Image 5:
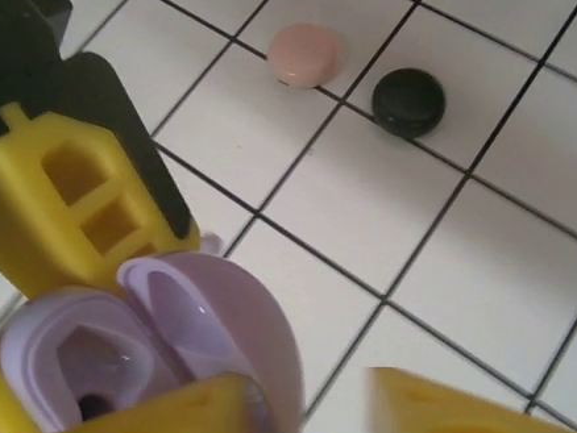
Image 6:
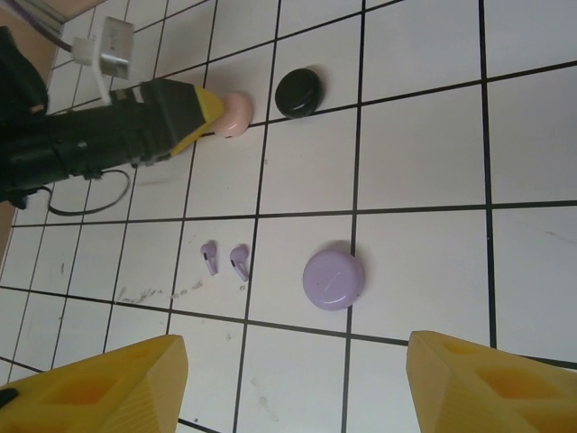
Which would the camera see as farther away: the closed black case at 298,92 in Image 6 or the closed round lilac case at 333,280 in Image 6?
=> the closed black case
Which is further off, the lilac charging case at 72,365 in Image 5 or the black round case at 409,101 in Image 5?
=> the black round case
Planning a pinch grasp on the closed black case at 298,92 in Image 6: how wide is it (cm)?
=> approx. 4.9 centimetres
